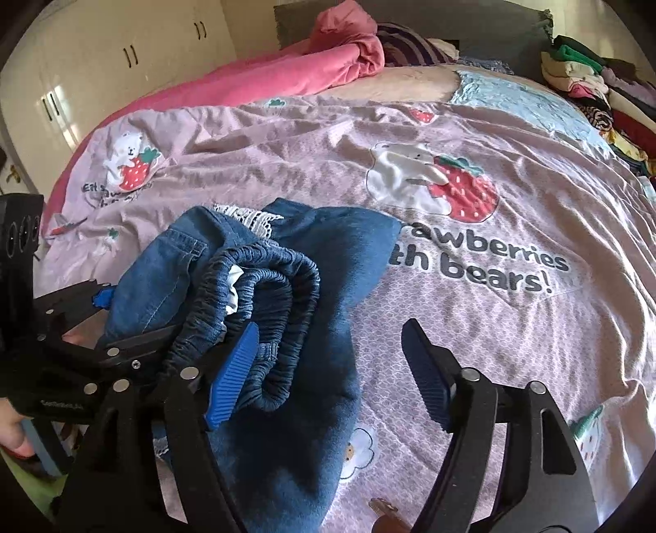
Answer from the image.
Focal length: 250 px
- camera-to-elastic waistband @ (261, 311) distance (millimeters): 125
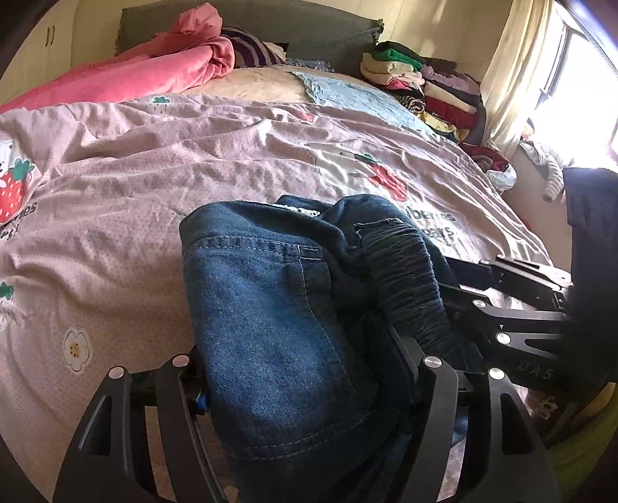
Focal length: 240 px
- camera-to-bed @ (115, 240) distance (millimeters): 154
